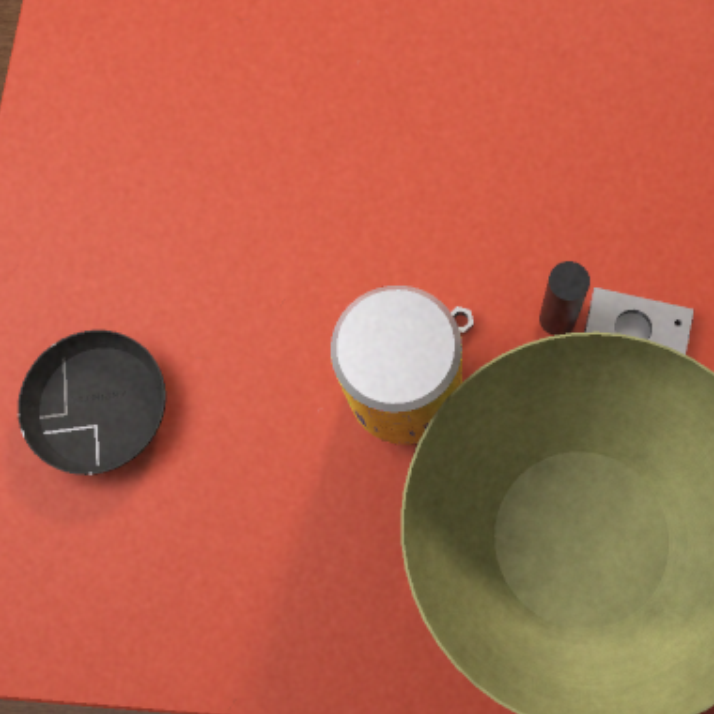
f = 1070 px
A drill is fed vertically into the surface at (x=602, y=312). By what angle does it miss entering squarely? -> 1 degree
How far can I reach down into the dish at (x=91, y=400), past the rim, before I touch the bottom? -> 1.5 cm
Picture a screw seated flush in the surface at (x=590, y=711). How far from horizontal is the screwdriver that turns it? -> 24 degrees
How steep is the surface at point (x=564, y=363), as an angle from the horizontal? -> 66 degrees
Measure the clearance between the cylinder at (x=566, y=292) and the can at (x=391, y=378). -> 6.3 cm
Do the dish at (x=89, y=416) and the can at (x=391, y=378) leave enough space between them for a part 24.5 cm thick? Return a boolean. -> false
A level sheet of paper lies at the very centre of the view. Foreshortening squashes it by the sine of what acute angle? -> 74 degrees
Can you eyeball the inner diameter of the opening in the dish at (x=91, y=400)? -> 9.2 cm
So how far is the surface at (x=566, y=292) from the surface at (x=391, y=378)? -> 12.2 cm
